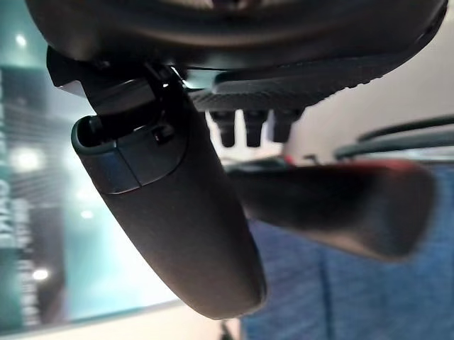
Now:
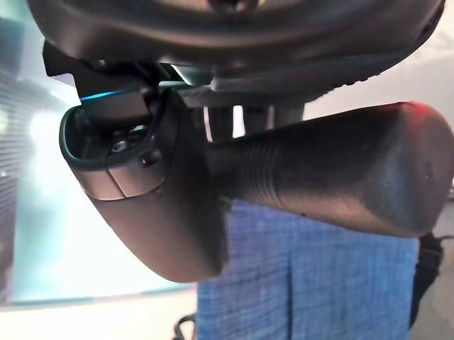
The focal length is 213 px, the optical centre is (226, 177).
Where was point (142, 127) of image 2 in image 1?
moved
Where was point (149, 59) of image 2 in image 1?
on the gripper
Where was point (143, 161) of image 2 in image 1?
moved
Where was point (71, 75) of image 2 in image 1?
on the gripper
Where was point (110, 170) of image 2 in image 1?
moved
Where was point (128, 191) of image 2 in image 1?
moved
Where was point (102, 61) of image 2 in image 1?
on the gripper
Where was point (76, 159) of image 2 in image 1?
on the gripper
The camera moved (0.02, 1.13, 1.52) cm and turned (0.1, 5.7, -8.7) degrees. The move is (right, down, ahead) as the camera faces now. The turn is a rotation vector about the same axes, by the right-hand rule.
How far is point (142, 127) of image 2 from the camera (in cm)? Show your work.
In image 1: it moved, so can't triangulate
Depth by eye ≈ 5.5 cm
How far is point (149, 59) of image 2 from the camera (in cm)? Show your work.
In image 1: it moves with the camera, so can't triangulate
Depth by eye ≈ 4.7 cm
